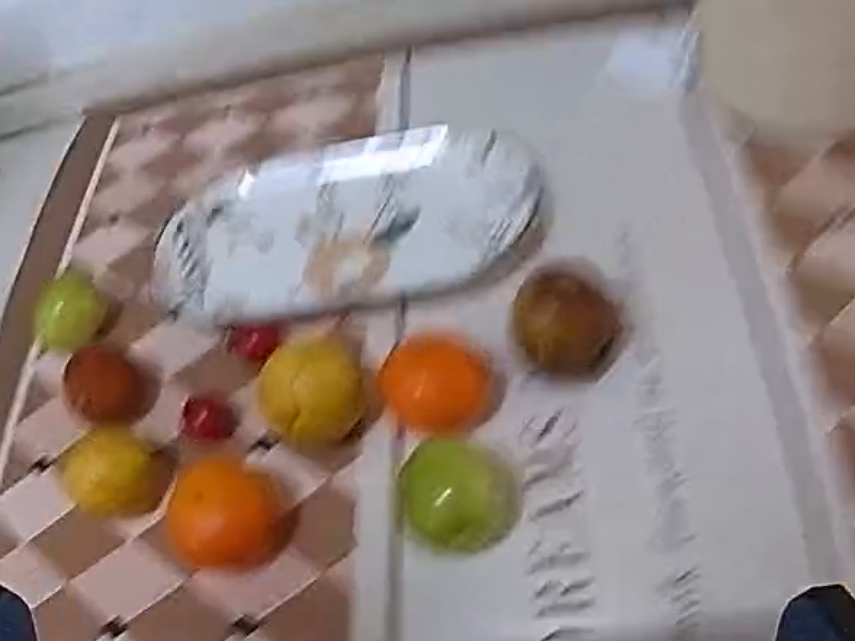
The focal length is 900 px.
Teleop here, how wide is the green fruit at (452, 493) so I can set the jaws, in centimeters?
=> 6.6 cm.
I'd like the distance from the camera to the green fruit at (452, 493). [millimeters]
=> 466 mm.
